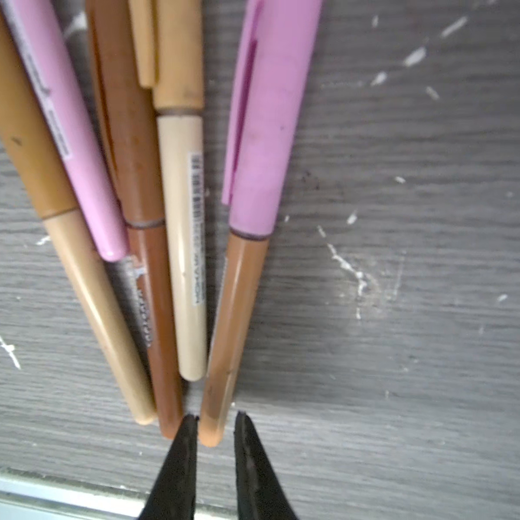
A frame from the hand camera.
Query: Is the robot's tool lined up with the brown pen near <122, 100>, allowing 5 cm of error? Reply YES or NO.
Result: NO
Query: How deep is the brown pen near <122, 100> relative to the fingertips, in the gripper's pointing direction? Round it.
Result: approximately 0.02 m
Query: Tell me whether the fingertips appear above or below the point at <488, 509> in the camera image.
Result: above
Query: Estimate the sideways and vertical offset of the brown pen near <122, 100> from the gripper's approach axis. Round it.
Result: left by 0.02 m and up by 0.09 m
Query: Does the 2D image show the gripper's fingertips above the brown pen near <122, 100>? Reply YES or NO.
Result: NO
